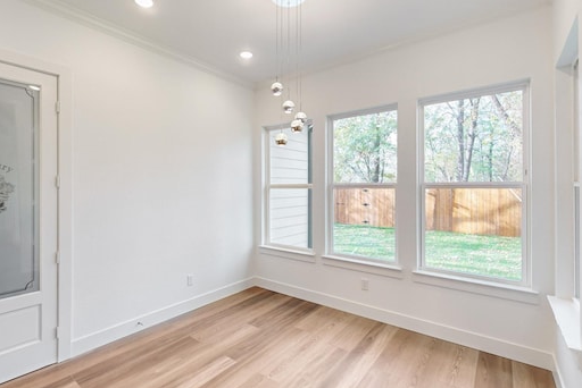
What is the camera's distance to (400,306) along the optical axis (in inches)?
116

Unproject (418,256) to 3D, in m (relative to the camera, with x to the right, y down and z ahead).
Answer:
(1.30, 0.63, 2.85)

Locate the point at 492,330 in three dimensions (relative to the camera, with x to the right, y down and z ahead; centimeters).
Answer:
(173, 117, 241)

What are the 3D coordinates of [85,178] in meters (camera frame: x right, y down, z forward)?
(-1.79, -0.14, 2.65)

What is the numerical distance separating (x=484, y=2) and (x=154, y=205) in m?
3.55

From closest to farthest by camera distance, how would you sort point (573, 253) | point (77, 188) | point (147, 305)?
point (573, 253) → point (77, 188) → point (147, 305)

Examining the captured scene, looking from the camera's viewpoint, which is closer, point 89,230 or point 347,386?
point 347,386

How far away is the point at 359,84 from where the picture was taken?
10.5 feet

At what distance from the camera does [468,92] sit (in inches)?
101

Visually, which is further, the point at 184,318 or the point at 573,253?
the point at 184,318

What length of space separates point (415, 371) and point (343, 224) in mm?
1659

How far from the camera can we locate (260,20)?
2.62m

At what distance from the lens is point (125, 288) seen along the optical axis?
292 centimetres

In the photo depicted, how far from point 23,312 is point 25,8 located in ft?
7.72

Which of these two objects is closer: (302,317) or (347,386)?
(347,386)

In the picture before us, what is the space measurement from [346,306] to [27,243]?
3.00m

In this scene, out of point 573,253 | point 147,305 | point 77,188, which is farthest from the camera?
point 147,305

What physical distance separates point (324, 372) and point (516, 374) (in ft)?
4.76

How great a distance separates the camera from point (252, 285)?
4238 millimetres

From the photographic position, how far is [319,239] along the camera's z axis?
359 centimetres

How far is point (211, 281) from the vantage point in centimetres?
370

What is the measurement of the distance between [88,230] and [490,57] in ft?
12.6

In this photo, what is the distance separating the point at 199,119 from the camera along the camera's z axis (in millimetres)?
3531
